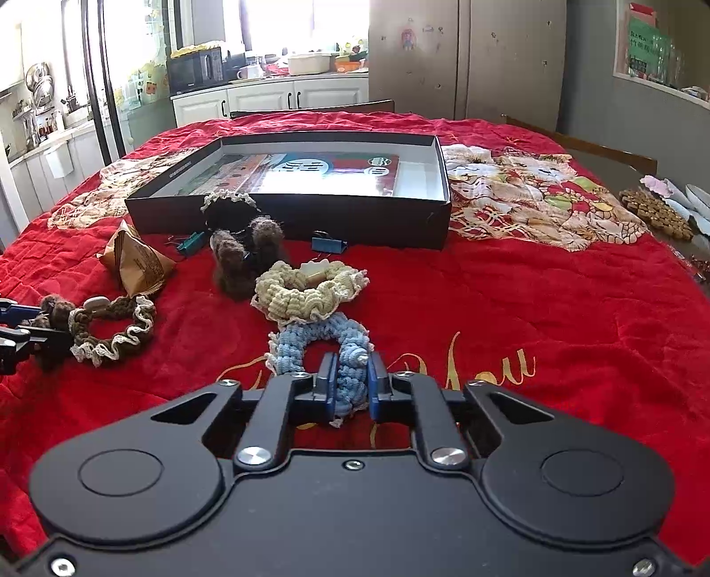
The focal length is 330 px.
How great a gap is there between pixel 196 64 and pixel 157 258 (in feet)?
6.890

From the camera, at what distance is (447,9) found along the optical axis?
3.295 feet

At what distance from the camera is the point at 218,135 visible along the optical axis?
0.588m

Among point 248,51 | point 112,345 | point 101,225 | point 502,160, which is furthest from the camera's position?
point 248,51

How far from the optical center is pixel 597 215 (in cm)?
30.6

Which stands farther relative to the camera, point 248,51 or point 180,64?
point 248,51

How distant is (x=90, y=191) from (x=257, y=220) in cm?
46.6

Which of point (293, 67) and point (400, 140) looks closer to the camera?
point (400, 140)

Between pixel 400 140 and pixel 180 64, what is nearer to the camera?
pixel 400 140

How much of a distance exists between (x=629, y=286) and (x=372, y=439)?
0.249 meters

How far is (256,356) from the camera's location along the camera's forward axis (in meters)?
0.175

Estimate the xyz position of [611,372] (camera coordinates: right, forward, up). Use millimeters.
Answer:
(156, 148, -56)

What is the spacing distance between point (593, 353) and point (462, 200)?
0.209 m

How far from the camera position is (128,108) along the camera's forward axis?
1553mm

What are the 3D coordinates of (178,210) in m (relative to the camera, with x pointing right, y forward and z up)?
(-0.161, 0.273, 0.064)

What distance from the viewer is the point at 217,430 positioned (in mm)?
65

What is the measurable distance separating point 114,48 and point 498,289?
2.325m

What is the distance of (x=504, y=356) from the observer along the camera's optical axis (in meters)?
0.171

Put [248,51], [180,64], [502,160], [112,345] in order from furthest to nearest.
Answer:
[248,51] > [180,64] > [502,160] > [112,345]

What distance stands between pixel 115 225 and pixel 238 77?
193.7 centimetres

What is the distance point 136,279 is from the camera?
0.666 feet

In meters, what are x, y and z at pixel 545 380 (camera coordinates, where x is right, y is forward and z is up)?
(0.106, 0.153, -0.055)

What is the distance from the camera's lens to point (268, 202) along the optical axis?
0.252 meters
